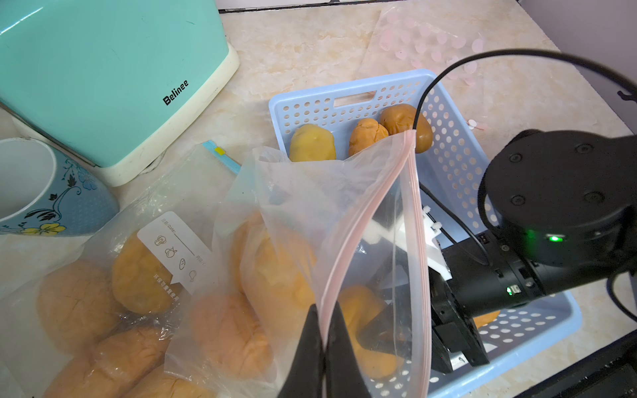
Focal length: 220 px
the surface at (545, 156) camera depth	12.7 cm
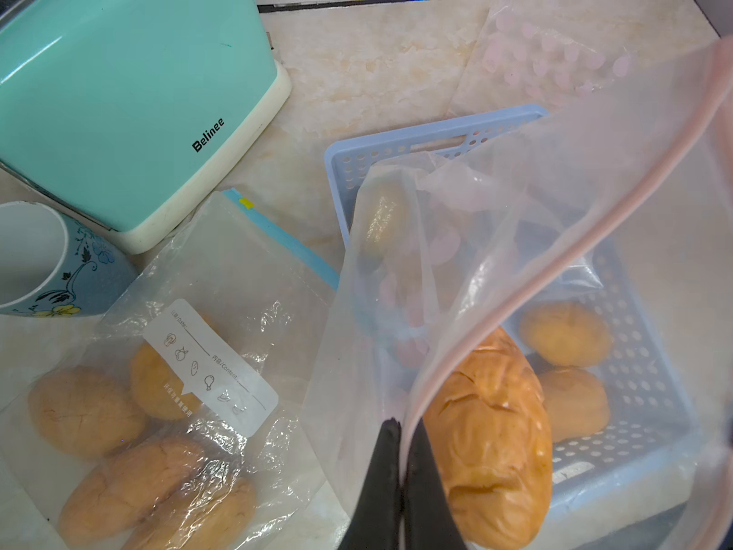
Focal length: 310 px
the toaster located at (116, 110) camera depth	25.6 cm
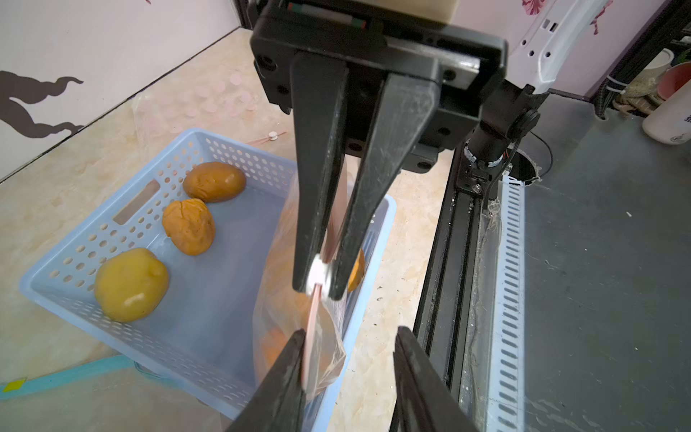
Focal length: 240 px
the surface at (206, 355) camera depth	28.2 cm
